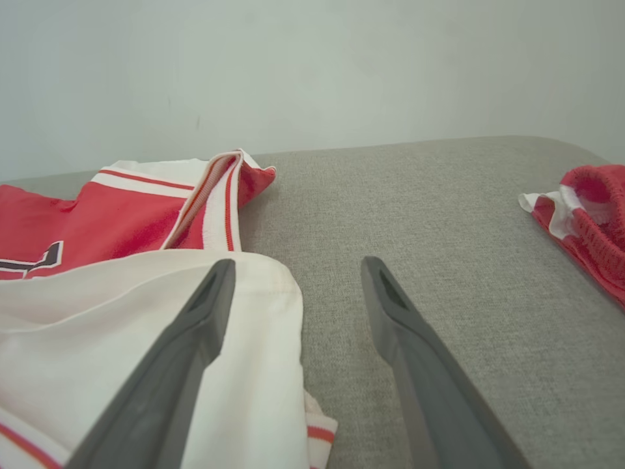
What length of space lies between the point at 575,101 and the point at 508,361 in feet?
1.823

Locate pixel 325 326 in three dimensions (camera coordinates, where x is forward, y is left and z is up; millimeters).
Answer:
(151, -7, -44)

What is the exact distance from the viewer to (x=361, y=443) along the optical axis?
0.111 m

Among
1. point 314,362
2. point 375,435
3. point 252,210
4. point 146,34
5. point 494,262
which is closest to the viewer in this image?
point 375,435

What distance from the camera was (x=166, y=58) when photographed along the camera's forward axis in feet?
1.525

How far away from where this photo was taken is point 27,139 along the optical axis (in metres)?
0.508

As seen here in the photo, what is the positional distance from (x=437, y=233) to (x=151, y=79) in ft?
1.545

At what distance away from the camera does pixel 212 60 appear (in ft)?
1.537

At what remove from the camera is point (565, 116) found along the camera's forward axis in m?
0.512

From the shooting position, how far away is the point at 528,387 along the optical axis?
0.125 metres

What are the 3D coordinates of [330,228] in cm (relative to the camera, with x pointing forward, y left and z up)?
(21.5, -1.2, 0.4)

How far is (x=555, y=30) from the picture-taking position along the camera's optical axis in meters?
0.453

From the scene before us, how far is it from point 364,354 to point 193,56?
48.4 centimetres

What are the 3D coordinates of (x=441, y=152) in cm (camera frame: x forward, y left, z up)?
(33.7, -13.4, 8.5)

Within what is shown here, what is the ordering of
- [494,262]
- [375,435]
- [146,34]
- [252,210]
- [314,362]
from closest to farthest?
[375,435] → [314,362] → [494,262] → [252,210] → [146,34]

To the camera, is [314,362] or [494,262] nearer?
[314,362]

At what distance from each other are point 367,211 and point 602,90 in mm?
525

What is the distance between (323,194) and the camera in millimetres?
255

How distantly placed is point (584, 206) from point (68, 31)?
61.4 cm

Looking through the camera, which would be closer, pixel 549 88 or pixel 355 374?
pixel 355 374

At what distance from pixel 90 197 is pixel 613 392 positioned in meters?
0.329

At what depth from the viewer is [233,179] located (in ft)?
0.625

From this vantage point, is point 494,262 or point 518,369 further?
point 494,262
